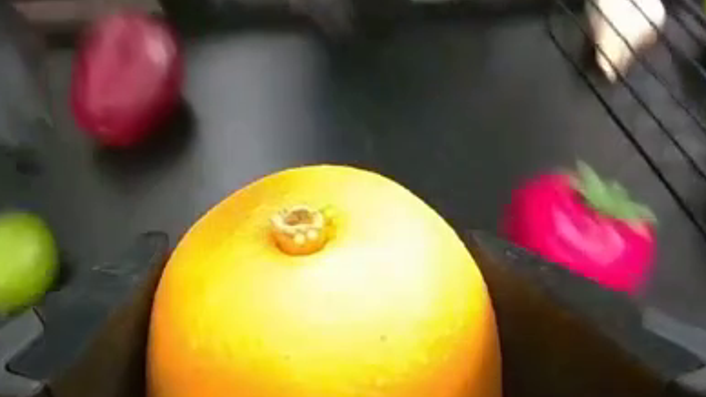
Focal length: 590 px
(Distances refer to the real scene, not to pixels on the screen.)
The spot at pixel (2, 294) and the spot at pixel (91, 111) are 0.123 metres apart.
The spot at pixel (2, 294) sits 0.299 metres from the camera.
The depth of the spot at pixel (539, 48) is 0.468 metres.
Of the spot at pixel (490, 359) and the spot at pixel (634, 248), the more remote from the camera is the spot at pixel (634, 248).
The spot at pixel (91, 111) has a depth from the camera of 0.357 metres.
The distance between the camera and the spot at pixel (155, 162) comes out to 0.389 metres.
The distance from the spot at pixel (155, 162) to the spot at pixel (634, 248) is 0.284 metres.
